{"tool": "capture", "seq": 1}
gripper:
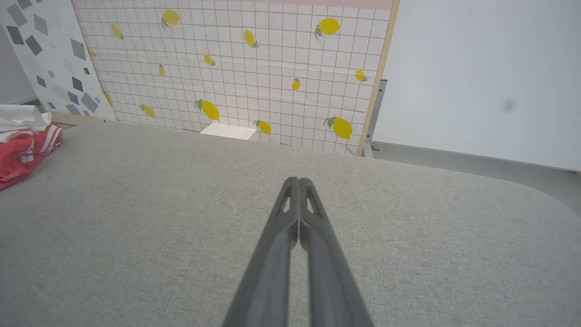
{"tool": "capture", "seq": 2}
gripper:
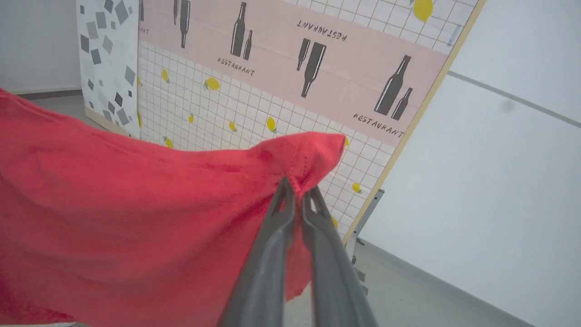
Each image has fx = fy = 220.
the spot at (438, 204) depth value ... 934 millimetres.
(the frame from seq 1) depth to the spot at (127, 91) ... 1058 millimetres.
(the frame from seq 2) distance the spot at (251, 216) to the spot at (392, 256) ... 1203 millimetres.
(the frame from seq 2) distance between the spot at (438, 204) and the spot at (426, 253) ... 261 millimetres.
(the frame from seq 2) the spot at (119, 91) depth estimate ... 1234 millimetres.
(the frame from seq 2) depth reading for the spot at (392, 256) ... 1099 millimetres.
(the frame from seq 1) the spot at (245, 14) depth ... 773 millimetres.
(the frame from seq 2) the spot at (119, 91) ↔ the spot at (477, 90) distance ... 1685 millimetres.
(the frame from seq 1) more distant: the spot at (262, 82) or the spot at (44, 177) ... The spot at (262, 82).
